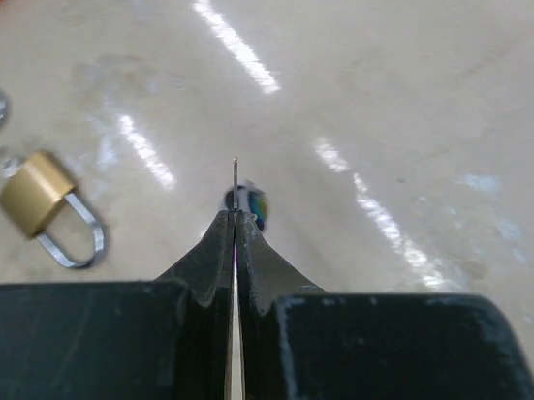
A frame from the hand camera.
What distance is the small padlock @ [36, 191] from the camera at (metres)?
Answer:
0.331 metres
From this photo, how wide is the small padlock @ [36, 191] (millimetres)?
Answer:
59 millimetres
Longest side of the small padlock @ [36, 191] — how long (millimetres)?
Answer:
107 millimetres
